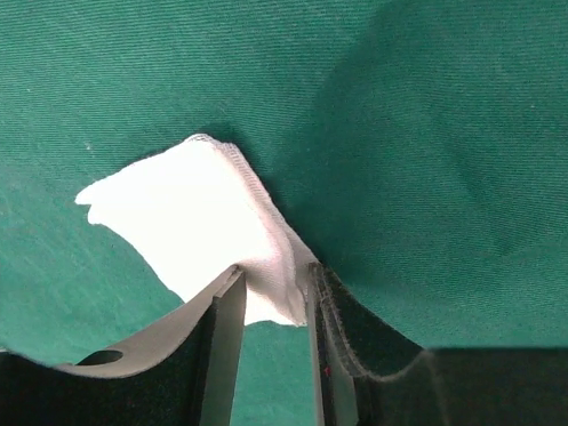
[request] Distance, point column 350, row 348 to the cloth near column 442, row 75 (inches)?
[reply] roughly 2.4 inches
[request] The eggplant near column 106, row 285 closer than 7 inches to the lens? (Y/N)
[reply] not visible
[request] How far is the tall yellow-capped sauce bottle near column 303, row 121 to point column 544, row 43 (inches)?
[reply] tall yellow-capped sauce bottle not visible
